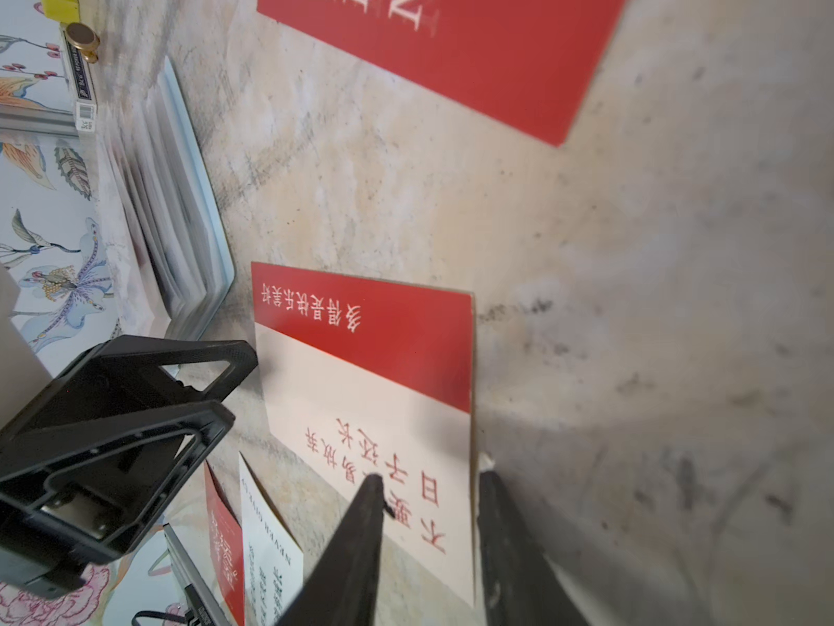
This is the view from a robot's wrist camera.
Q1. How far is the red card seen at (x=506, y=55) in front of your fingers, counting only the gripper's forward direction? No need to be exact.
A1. Around 3 cm to go.

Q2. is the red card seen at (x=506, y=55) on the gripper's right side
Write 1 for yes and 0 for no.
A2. 1

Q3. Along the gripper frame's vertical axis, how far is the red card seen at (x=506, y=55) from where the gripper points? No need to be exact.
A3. Move 10 cm up.

